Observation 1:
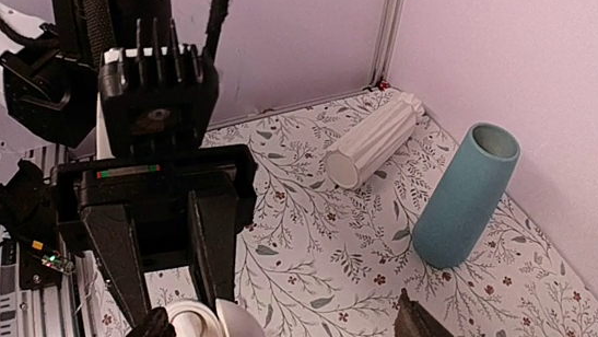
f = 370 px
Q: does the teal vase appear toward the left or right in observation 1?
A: right
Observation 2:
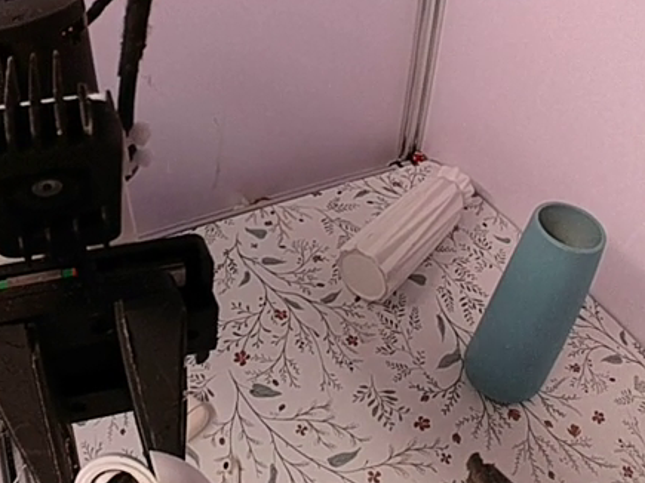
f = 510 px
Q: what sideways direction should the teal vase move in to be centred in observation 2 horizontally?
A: left
